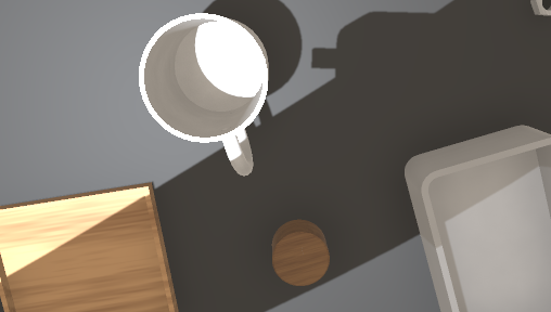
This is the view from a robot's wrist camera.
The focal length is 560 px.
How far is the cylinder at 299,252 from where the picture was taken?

about 17.6 inches

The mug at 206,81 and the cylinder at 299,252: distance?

about 6.1 inches

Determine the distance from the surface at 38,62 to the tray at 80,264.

about 6.8 inches

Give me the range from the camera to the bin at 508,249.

about 18.9 inches

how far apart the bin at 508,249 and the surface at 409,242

about 3.3 inches

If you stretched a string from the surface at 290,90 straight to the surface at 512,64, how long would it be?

about 7.1 inches

